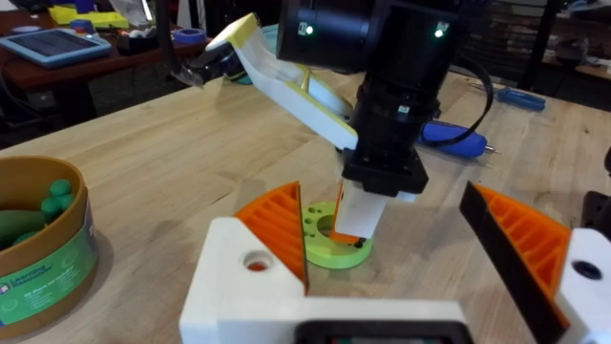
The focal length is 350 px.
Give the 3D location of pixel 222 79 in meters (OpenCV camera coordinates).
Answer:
(-0.175, -0.209, 0.761)

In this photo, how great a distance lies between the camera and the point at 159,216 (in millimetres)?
407

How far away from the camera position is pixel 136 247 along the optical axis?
36.7cm

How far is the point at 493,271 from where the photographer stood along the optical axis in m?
0.368

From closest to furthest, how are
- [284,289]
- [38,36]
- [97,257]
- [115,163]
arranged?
[284,289]
[97,257]
[115,163]
[38,36]

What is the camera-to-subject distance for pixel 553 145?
605 mm

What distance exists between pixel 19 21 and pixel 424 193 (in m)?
1.293

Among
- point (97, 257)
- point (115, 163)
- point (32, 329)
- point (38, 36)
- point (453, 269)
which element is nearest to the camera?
point (32, 329)

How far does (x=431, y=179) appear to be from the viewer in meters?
0.502

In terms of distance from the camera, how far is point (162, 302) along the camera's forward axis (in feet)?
1.039

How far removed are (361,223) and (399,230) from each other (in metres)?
0.129

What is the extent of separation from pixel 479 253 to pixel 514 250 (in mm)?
297

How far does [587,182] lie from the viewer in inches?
20.31

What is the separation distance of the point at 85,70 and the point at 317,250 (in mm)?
816

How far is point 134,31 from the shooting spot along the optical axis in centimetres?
98.6

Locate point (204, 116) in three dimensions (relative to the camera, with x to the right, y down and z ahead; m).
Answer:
(-0.174, -0.106, 0.619)

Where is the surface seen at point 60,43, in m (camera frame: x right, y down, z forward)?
(-0.626, -0.341, 0.898)

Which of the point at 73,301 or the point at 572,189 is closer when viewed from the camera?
the point at 73,301

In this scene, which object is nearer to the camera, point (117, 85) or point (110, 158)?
point (110, 158)

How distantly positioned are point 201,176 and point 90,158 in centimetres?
16.8

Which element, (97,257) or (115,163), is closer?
(97,257)

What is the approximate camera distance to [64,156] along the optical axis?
19.56 inches

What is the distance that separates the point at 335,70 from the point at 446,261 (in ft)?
0.819
